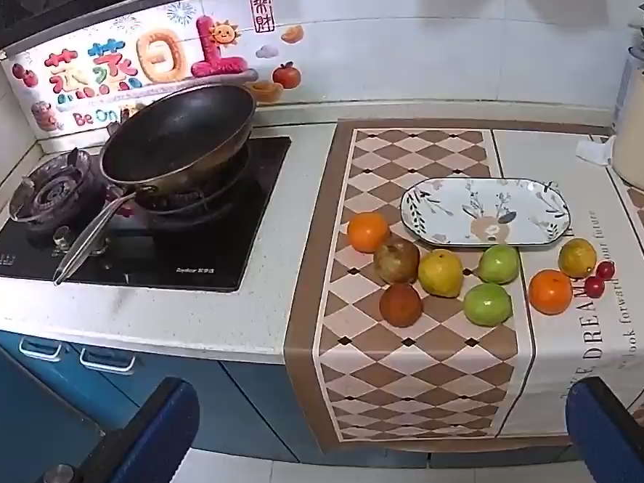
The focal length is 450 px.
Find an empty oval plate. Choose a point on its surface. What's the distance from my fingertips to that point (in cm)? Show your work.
Where the fingertips would meet: at (381, 365), depth: about 13.1 cm
Empty oval plate: at (484, 212), depth: about 72.7 cm
Forward = object depth - fingertip depth = 72.7 - 13.1 = 59.6 cm
Right of the fingertips: about 17.1 cm
Down from the fingertips: about -9.6 cm
Distance = sqrt(forward^2 + right^2 + down^2) = sqrt(59.6^2 + 17.1^2 + (-9.6)^2) = 62.7 cm
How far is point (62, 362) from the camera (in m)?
0.738
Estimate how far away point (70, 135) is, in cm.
98.8
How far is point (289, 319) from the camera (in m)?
0.614
